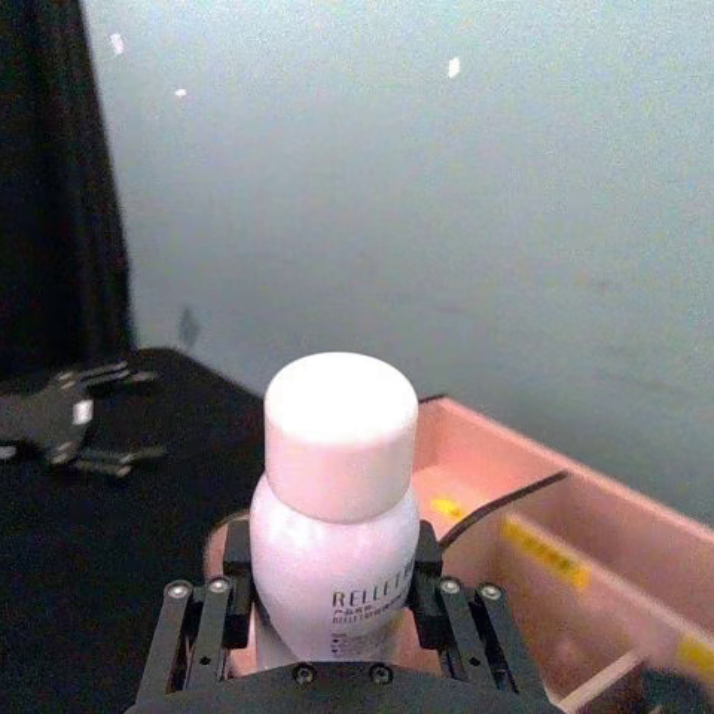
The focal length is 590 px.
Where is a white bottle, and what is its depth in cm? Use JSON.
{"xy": [333, 513], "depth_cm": 11.8}
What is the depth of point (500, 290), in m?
0.442
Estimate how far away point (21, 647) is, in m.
0.387
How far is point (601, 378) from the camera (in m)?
0.394
